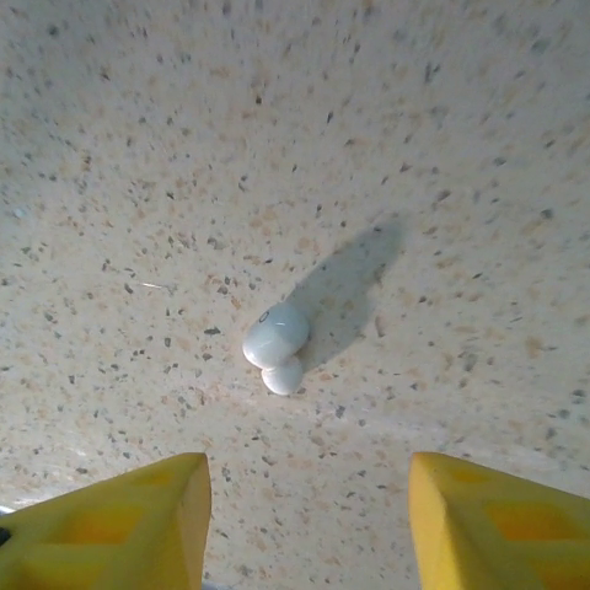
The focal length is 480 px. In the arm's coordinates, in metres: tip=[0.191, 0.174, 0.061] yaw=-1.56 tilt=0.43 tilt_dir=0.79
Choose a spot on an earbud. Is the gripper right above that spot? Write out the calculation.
Earbud: at (275, 336)
Where the gripper would land: (363, 388)
Error right in the image ≈ -0.022 m
Error up in the image ≈ 0.017 m
Image right, in the arm's axes = (cos(yaw), sin(yaw)) = (cos(-1.56), sin(-1.56)) = (0.011, -1.000)
Image up, in the arm's axes = (-sin(yaw), cos(yaw)) = (1.000, 0.011)
Move = error right · image right + error up · image up = -0.022 · (0.011, -1.000) + 0.017 · (1.000, 0.011) = (0.017, 0.022) m
Target = tip + move = (0.191, 0.174) + (0.017, 0.022) = (0.208, 0.196) m
Length of the move = √(0.017² + 0.022²) = 0.028 m
Lined up (within 0.02 m)? 0.028 ≥ 0.02, so no
